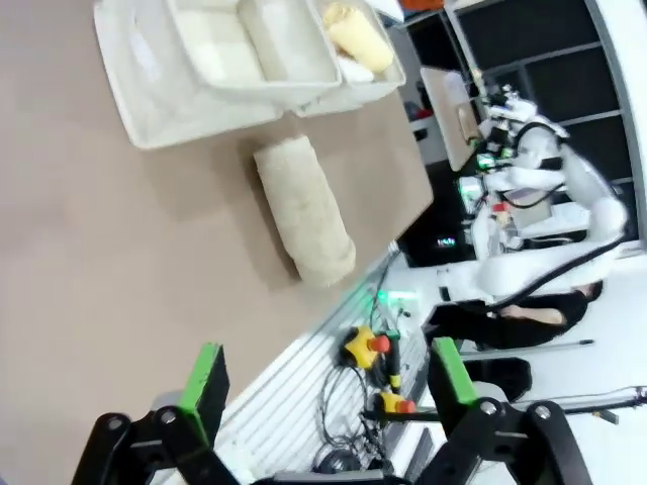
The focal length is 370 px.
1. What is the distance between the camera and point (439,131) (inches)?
~76.2 inches
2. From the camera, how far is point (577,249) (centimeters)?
~75.1 centimeters
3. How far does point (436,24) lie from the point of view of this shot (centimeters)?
~361.8 centimeters
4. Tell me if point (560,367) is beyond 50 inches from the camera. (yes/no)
yes
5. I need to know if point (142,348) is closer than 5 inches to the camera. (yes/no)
no
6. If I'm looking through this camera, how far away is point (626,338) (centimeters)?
~228.8 centimeters
